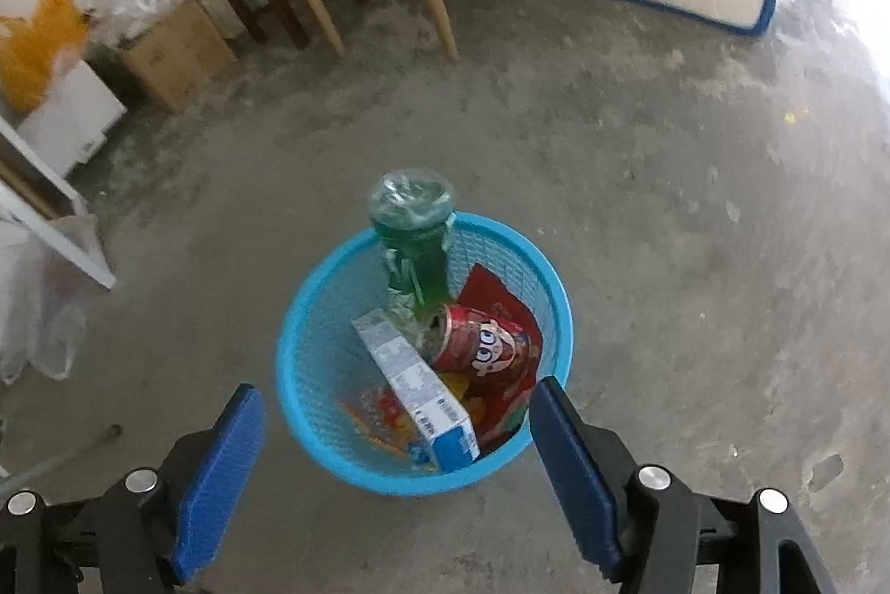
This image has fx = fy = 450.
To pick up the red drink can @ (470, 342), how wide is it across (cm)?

about 5.5 centimeters

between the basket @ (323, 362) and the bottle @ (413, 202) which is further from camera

the basket

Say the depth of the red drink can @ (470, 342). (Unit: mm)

about 373 millimeters

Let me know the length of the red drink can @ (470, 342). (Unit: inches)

about 3.7 inches

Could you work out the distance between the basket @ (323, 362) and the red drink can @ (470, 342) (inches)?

about 6.0 inches

